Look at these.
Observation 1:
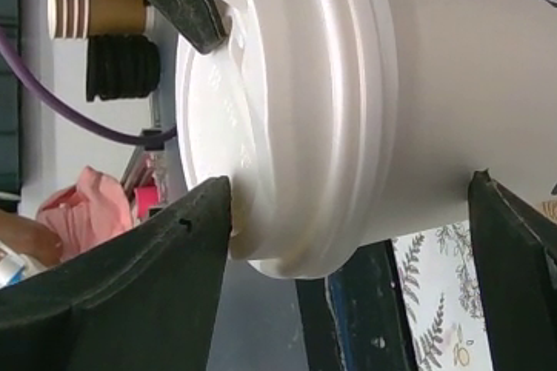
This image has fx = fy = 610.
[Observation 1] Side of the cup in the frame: right.
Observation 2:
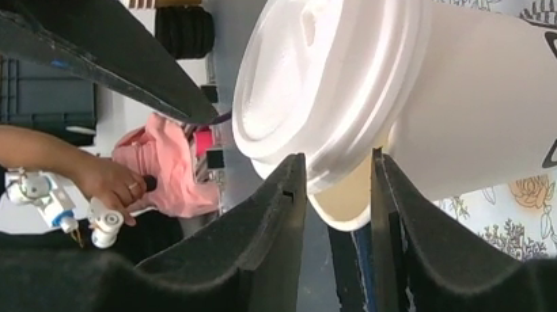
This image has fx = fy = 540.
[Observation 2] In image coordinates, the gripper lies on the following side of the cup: left.
